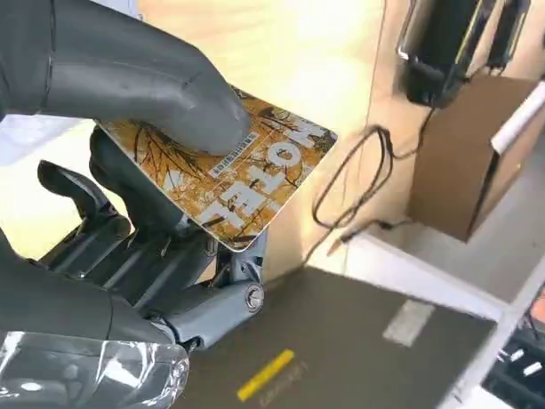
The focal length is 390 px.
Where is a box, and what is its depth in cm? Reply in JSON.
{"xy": [482, 132], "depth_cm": 58.6}
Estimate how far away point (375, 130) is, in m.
0.528
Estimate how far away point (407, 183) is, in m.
0.712
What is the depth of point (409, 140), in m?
0.635
